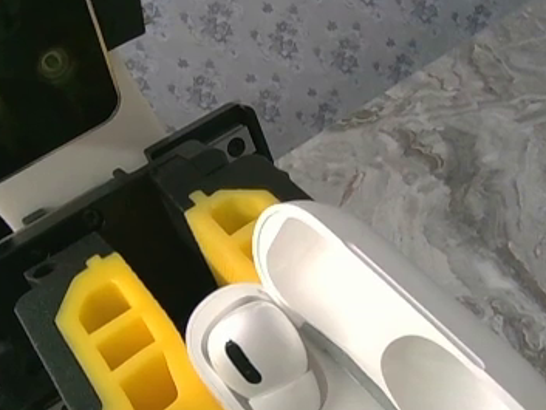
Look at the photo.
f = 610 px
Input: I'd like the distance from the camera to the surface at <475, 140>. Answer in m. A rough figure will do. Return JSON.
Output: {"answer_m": 0.60}
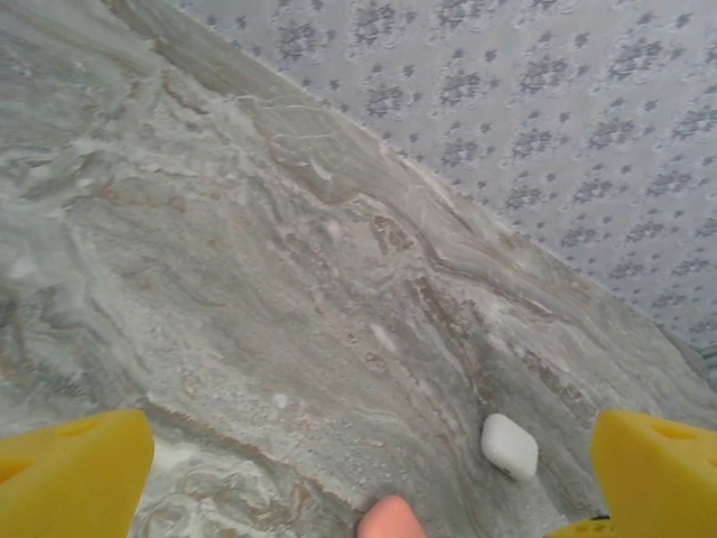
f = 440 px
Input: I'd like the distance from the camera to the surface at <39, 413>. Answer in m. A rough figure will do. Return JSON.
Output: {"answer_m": 0.23}
